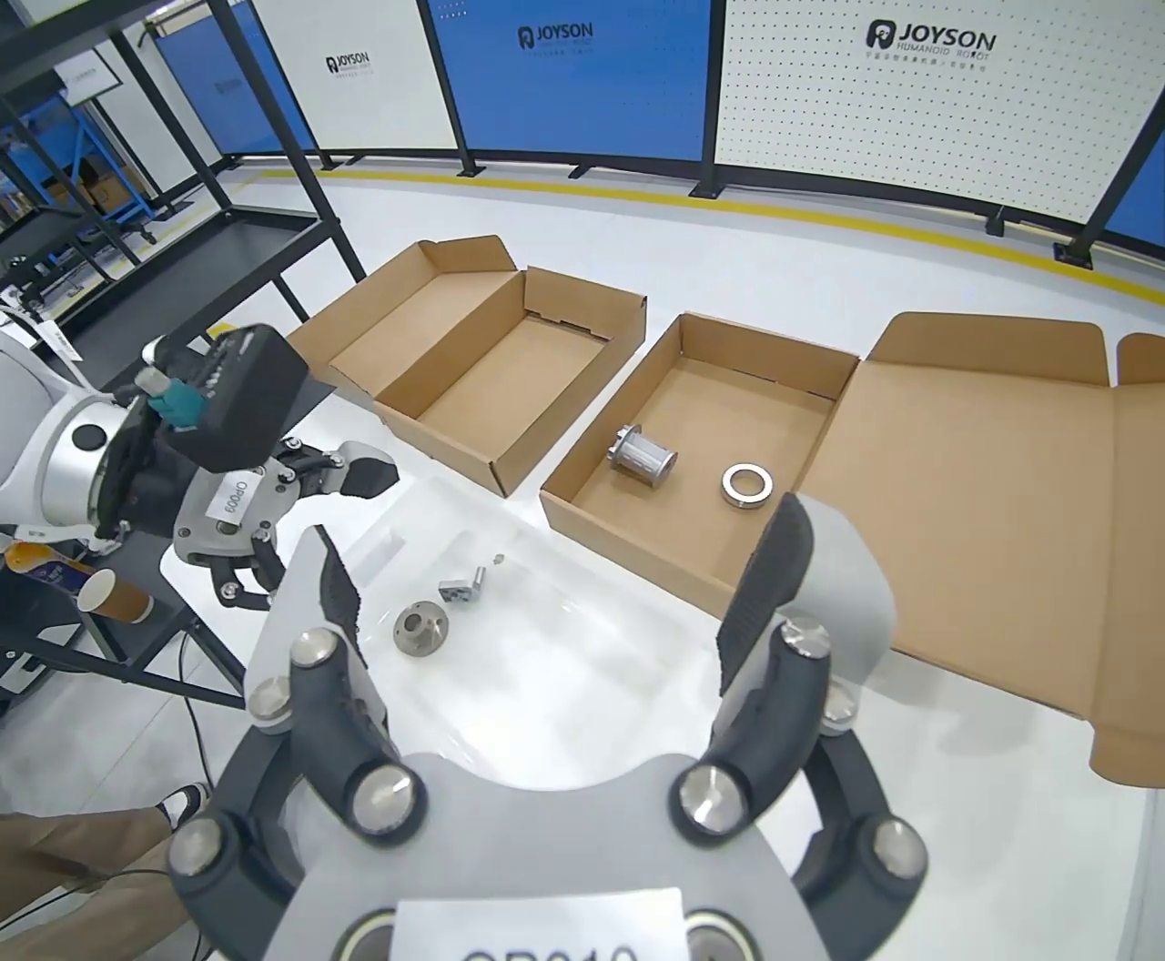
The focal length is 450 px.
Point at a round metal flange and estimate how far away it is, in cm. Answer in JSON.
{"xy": [421, 630], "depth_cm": 41.9}
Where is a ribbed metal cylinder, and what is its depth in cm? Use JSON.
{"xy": [644, 456], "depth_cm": 44.7}
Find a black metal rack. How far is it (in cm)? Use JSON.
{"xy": [183, 244], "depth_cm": 80.9}
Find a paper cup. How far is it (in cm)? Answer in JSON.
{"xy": [115, 595], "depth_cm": 63.1}
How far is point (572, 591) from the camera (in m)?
0.431
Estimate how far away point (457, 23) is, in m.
1.536
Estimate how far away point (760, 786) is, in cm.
6.2
